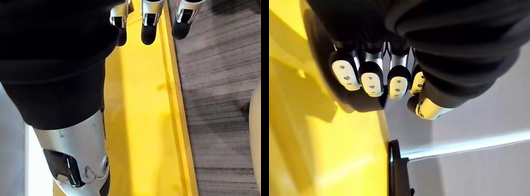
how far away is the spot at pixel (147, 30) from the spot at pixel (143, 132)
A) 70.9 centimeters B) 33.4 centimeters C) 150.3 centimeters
B)
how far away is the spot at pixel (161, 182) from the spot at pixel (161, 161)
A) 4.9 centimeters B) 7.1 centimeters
A)
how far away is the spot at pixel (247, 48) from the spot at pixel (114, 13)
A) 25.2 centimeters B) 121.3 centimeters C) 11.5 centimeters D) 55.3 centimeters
D)
